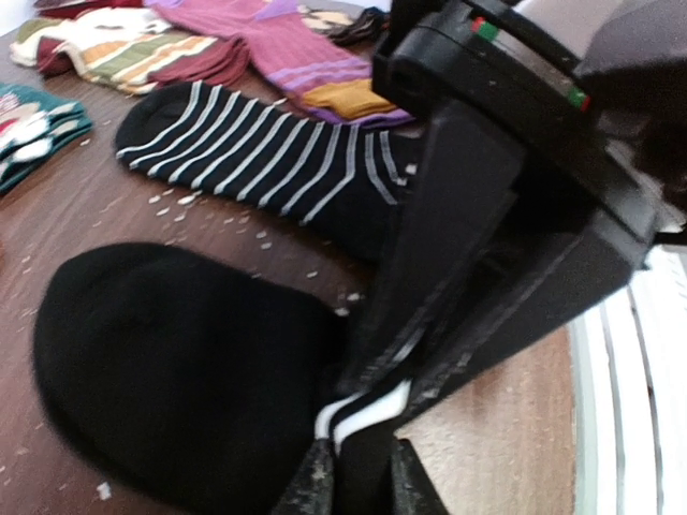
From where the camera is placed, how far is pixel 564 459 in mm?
108

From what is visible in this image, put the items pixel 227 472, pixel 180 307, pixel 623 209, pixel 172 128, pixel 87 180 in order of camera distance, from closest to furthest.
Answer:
pixel 623 209 < pixel 227 472 < pixel 180 307 < pixel 87 180 < pixel 172 128

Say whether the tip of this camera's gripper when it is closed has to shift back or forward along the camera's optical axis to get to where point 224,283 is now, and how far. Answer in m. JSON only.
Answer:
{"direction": "forward", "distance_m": 0.027}

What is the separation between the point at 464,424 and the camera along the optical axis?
112 mm

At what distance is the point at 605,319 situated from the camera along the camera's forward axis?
0.155m

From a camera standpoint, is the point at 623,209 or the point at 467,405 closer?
the point at 623,209

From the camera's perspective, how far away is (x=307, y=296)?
127 mm

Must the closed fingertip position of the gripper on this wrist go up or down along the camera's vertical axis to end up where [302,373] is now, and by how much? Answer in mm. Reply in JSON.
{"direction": "up", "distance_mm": 19}

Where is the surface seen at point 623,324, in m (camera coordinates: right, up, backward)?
(0.145, -0.030, -0.155)

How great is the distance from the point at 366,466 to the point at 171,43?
318 mm

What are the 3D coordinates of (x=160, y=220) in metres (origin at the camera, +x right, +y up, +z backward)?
(-0.083, 0.020, -0.139)

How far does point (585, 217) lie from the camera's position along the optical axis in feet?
0.216

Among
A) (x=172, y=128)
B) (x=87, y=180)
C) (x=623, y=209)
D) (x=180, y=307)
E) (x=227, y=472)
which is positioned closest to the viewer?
(x=623, y=209)

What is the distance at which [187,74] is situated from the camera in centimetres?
19.1

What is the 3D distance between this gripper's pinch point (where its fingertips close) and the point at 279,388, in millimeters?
31

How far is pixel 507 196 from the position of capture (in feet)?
0.217

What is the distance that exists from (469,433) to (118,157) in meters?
0.199

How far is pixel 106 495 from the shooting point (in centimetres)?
7.5

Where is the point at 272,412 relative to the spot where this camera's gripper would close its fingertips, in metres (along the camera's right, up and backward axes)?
(-0.025, 0.009, -0.007)

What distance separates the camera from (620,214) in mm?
62

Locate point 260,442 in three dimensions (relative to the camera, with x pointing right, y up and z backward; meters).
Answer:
(-0.027, -0.050, -0.094)

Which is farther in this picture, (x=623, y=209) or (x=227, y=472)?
(x=227, y=472)

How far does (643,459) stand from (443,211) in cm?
15.3

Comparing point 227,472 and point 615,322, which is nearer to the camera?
point 227,472

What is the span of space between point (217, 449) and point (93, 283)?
0.228ft

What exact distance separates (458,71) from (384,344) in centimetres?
6.2
